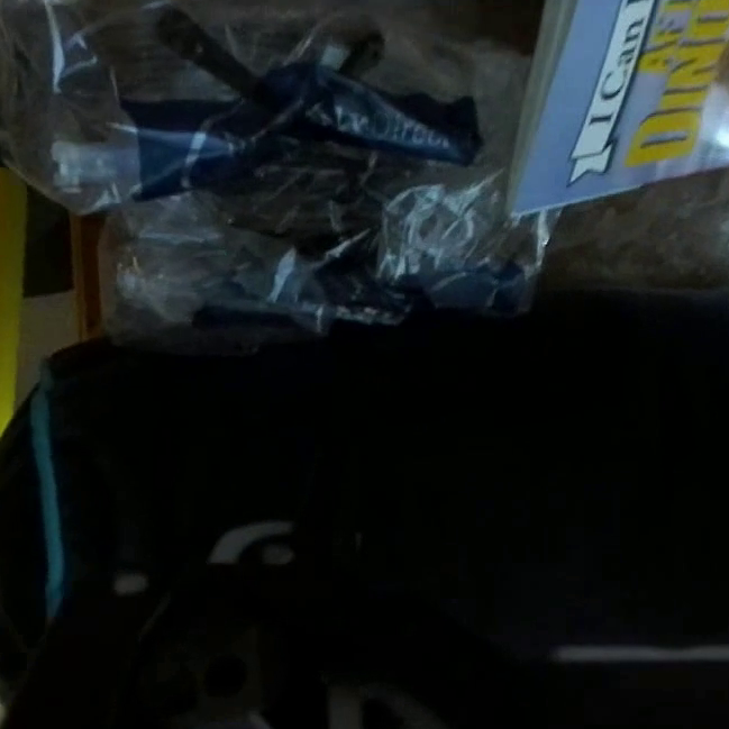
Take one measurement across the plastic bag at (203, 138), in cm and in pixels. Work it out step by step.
Actual size ≈ 14.4 cm
Endpoints: (3, 149), (517, 122)
Apparent size = √((517 - 3)² + (149 - 122)²) = 515 px
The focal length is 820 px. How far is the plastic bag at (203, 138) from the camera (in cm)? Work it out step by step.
Depth = focal length × actual size / apparent size = 820 × 14.4 / 515 = 22.9 cm
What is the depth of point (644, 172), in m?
0.301
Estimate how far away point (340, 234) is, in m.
0.246
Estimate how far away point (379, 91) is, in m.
0.227
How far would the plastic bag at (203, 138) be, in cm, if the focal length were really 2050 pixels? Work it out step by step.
Depth = focal length × actual size / apparent size = 2050 × 14.4 / 515 = 57.3 cm
